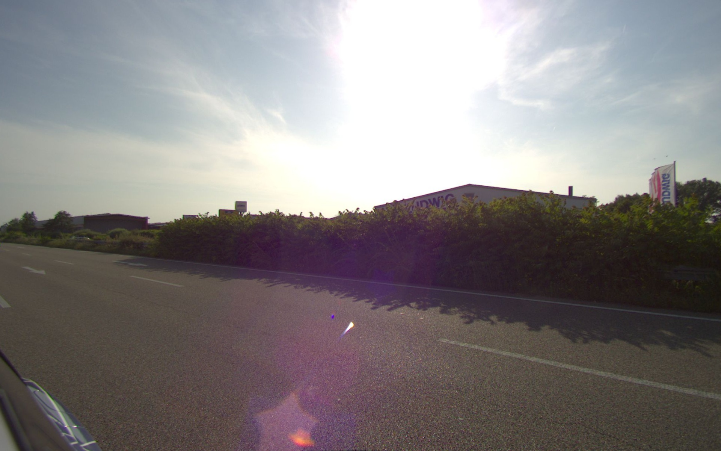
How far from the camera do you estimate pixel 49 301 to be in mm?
8333

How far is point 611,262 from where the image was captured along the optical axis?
8.05 metres

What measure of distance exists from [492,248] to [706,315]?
13.2ft

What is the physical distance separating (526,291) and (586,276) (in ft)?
4.13

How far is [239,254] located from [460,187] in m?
42.3

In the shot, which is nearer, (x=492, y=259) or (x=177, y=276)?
(x=492, y=259)

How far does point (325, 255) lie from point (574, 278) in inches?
309

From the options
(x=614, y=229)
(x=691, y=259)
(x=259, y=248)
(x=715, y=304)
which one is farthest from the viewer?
(x=259, y=248)

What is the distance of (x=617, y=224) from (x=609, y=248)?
2.05 feet

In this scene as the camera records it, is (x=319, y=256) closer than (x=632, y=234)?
No

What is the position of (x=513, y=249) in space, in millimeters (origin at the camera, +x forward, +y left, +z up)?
(8985, -3791, -596)

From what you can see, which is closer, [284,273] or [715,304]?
[715,304]

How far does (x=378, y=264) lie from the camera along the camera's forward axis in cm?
1194

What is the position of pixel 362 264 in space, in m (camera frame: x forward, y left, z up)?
(12.29, -0.25, -1.27)

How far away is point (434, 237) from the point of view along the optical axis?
1067 centimetres

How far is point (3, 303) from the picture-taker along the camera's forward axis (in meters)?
8.20

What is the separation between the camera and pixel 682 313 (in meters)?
6.24

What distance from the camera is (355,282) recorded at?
34.3ft

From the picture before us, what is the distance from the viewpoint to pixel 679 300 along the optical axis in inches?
264

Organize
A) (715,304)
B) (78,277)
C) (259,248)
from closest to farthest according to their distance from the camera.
(715,304)
(78,277)
(259,248)

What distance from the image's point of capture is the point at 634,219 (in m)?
7.90

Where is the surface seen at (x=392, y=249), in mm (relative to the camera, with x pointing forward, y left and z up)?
(11046, -1104, -732)

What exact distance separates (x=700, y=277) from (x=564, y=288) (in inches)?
89.9
